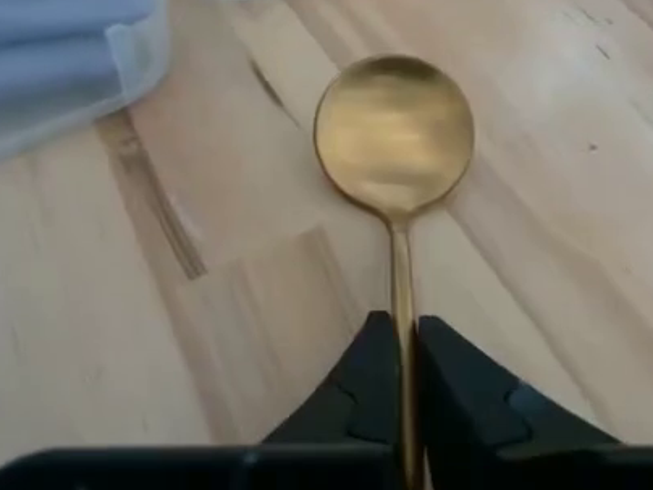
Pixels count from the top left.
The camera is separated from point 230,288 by 10.5 cm.
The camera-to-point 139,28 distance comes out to 13.5 cm.
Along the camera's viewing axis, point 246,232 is 11.1 cm out.
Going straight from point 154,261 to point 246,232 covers 1.9 cm.
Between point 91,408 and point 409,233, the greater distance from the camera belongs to point 409,233.
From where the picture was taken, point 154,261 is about 10.7 cm away.
